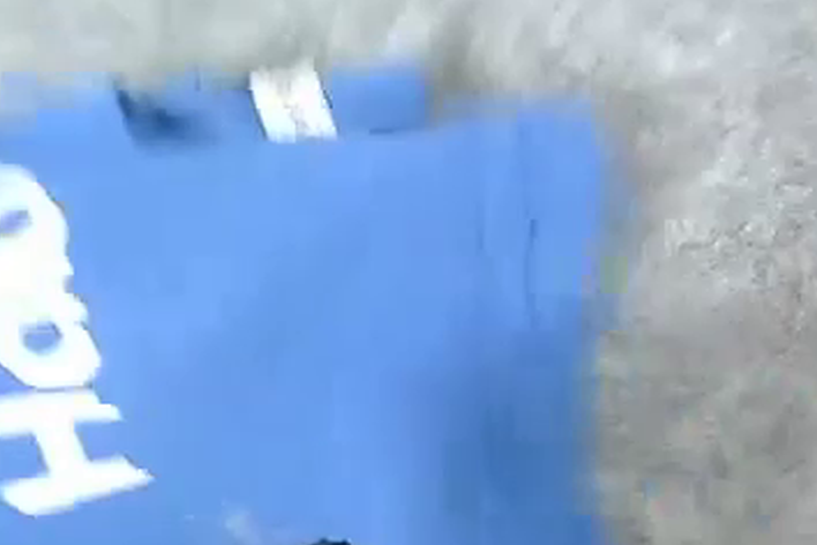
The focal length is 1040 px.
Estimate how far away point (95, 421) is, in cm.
17.8
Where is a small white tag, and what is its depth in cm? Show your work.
Pixel: (291, 102)
Opposite edges: (258, 116), (324, 94)
Size in the image = √((324 - 258)² + (116 - 94)²) = 70 px
Actual size ≈ 1.2 cm
Distance = focal length × actual size / size in the image = 1040 × 1.2 / 70 = 17.8 cm
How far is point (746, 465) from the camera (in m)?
0.203
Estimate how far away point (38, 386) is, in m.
0.175
